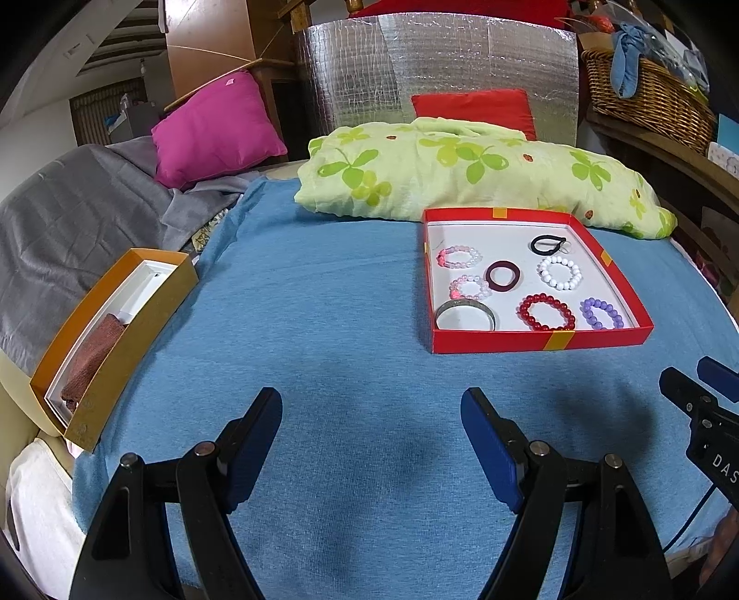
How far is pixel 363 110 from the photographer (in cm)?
84.3

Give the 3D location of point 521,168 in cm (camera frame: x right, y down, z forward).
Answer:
(24.7, -24.2, 36.7)

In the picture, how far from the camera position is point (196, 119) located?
546mm

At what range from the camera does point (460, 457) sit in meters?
0.188

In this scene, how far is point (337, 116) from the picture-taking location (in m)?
0.866

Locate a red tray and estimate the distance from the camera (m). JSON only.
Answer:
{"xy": [536, 343], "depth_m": 0.230}

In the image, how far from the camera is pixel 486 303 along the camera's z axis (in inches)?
11.45

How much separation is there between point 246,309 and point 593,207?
0.582 metres

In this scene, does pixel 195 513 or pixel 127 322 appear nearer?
pixel 195 513

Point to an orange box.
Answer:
(110, 337)

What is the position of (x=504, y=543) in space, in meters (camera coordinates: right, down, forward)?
(0.096, 0.161, 0.135)

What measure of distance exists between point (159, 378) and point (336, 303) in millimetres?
254

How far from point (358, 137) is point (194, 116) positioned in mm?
536

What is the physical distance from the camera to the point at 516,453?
0.066m

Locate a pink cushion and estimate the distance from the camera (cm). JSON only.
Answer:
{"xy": [214, 127], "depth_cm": 55.8}

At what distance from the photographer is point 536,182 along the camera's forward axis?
0.367 metres

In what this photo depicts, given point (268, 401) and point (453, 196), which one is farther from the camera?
point (453, 196)

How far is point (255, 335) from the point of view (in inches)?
12.30

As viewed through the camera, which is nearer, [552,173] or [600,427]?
[600,427]

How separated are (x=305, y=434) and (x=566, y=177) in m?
0.526
